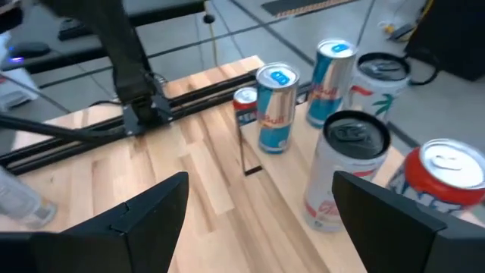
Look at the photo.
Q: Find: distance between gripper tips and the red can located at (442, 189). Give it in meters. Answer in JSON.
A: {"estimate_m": 0.189}
